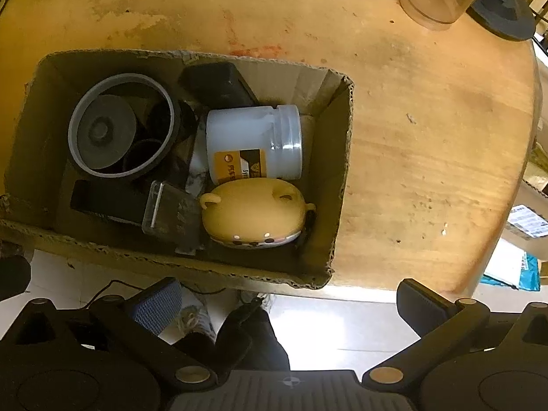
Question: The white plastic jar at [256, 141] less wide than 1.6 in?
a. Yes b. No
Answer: b

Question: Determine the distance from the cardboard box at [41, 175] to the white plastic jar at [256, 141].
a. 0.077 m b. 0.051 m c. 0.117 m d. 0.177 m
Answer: d

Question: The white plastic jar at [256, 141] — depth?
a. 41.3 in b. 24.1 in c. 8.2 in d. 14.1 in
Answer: c

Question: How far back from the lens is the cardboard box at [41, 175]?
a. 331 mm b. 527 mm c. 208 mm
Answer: c

